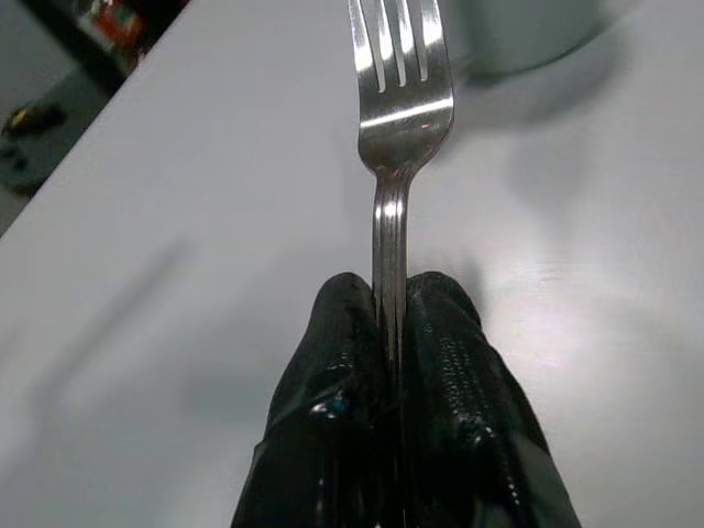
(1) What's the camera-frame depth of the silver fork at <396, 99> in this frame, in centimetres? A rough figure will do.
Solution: About 12 cm
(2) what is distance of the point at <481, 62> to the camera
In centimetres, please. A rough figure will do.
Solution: About 19 cm
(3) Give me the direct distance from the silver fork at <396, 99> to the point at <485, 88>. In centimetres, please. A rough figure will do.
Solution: About 9 cm
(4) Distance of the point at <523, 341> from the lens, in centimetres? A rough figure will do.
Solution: About 13 cm
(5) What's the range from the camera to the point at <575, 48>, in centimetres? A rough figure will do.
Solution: About 19 cm
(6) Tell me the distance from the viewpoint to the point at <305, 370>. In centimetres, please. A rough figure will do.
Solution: About 7 cm
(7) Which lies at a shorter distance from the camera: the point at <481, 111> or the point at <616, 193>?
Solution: The point at <616, 193>
